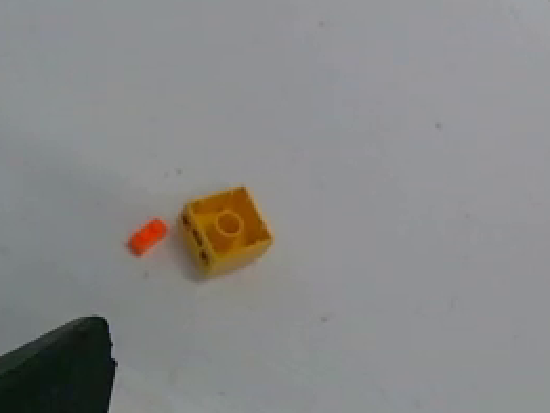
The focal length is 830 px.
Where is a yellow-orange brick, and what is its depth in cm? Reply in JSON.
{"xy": [225, 229], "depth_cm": 38.8}
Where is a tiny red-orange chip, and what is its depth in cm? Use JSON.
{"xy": [145, 237], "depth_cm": 37.3}
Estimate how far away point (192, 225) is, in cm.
37.6
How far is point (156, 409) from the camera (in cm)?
34.9
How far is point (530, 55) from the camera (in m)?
0.564
